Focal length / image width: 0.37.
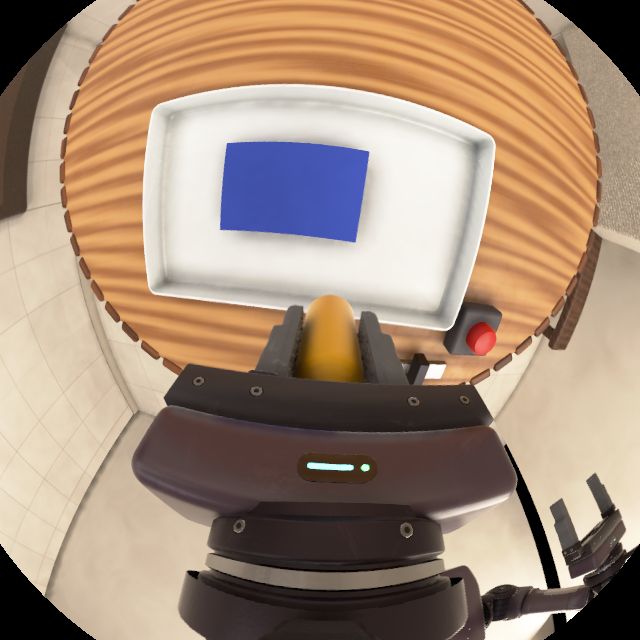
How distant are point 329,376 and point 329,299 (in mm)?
81

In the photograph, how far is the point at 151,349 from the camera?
418 mm

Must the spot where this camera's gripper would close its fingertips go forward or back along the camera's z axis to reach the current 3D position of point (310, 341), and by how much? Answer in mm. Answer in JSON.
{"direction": "back", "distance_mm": 30}

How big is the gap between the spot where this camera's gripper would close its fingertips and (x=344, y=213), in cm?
16.8

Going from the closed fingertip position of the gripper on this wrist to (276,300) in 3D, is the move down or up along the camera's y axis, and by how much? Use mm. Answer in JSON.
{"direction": "up", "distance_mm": 28}

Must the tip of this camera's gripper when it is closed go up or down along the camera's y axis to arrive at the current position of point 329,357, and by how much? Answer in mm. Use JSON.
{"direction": "down", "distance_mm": 18}

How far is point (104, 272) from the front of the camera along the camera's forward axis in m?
0.341

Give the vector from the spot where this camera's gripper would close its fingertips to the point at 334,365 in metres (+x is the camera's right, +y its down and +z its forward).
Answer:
(-0.001, 0.022, -0.050)

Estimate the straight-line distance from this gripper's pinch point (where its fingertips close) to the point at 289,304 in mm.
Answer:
168

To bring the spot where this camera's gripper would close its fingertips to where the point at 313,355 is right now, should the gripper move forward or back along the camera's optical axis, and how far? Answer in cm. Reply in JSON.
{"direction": "back", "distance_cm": 4.4}

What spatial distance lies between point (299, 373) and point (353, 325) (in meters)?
0.059

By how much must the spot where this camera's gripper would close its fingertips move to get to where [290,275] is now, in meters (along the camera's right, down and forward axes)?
(-0.051, -0.066, 0.175)

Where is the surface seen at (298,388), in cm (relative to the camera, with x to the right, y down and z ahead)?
(-0.7, 2.2, 7.3)

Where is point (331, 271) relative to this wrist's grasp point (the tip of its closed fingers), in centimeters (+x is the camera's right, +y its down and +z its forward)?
(0.9, -7.1, 17.1)

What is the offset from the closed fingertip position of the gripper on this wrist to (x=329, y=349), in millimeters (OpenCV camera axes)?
(-3, 15, -43)

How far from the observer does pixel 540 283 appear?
321mm

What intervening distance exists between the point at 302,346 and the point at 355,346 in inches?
1.22

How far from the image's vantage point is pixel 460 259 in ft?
0.988

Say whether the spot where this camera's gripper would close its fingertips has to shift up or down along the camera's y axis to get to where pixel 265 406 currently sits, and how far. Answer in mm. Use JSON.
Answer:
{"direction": "down", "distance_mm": 25}

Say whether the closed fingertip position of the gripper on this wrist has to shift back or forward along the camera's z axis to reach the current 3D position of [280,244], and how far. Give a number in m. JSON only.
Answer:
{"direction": "forward", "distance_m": 0.154}
